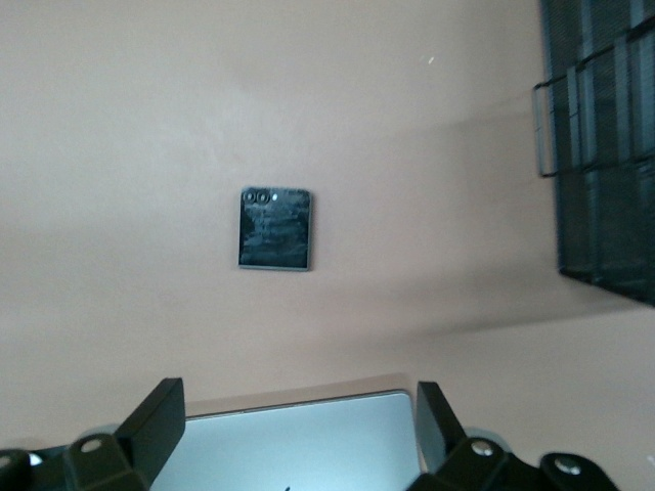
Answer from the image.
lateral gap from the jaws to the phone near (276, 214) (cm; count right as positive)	-4.0
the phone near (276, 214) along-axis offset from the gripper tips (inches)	9.7
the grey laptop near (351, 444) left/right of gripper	right
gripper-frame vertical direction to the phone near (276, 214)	up
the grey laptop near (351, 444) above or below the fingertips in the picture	below
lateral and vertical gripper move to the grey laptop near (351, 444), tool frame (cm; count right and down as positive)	[3.6, 18.5]
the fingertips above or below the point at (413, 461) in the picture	above
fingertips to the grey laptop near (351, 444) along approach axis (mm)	245
